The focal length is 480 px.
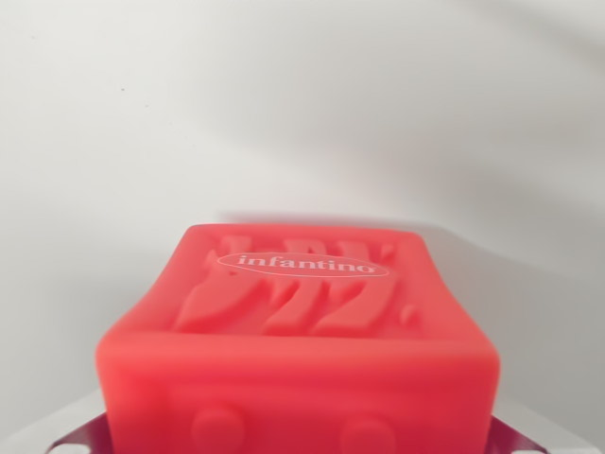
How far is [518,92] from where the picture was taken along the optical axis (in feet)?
0.384

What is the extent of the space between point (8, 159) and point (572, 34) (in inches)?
5.57

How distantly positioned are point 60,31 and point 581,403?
171mm

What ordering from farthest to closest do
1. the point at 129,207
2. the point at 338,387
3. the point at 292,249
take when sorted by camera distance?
the point at 129,207 > the point at 292,249 > the point at 338,387

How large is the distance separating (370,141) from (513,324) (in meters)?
0.065

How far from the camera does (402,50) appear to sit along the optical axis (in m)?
0.115

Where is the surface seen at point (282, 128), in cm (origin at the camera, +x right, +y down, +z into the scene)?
(-0.7, -2.5, 12.0)

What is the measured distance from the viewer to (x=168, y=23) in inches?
4.46

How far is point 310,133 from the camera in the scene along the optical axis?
12.0cm

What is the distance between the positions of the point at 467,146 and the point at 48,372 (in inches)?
5.19

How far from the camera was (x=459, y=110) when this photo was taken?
0.118 meters

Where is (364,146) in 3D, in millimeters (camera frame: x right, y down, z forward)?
(14, -21, 121)

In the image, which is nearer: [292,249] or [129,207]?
[292,249]

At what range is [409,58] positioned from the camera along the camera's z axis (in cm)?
11.5

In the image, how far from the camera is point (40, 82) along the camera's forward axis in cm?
11.7

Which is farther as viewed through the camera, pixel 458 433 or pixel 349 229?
pixel 349 229

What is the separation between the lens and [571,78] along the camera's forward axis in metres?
0.116

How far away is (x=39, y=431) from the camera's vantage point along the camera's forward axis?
0.263 feet

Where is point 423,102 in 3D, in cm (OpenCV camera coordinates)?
(2.8, -3.1, 11.8)

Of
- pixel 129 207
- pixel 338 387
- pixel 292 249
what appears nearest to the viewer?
pixel 338 387

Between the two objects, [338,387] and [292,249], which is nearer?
[338,387]

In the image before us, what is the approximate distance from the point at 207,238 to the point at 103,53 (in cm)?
5.2
